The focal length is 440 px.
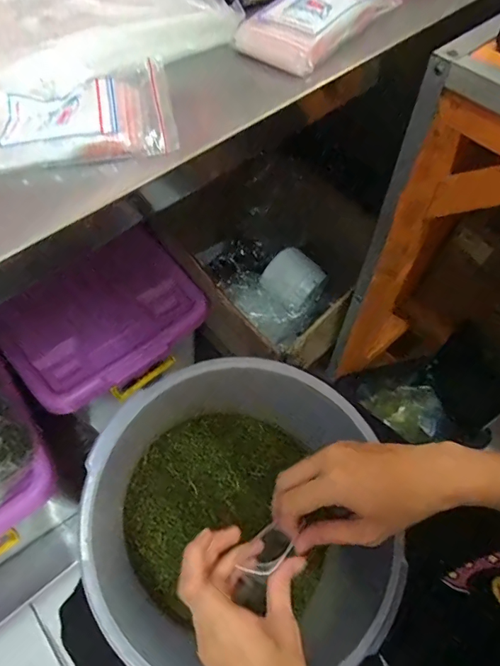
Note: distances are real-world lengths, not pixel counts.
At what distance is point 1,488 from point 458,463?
596mm

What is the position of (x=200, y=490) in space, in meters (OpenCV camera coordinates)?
(-0.058, 0.184, 0.507)

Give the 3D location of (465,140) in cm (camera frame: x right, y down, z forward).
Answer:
(20.9, -18.7, 44.0)

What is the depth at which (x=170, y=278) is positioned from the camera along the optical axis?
0.859m

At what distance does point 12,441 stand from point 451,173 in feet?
2.171

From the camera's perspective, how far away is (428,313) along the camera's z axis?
0.873 meters

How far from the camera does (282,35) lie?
37.9 cm

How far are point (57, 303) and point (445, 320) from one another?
73.4 cm

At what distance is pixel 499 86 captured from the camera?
39.0 cm

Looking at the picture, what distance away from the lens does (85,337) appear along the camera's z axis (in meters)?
0.812

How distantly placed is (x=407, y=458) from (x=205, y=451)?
10.38 inches

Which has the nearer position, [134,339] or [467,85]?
[467,85]

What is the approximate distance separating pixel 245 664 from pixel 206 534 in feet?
0.250

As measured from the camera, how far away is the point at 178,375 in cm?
37.6

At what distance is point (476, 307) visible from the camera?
821mm

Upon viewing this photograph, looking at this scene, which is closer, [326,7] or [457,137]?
[326,7]

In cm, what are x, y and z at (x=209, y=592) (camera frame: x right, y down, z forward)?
(-2.5, 16.0, 26.6)

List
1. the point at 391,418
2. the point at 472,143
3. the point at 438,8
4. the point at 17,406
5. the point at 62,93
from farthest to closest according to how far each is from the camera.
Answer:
the point at 391,418
the point at 17,406
the point at 438,8
the point at 472,143
the point at 62,93

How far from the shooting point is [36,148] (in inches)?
12.28

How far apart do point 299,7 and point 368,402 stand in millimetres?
671

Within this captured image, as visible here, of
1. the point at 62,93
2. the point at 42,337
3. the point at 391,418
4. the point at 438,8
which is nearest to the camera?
the point at 62,93

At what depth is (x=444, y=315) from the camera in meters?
0.863

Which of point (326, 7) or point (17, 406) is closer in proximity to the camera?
point (326, 7)
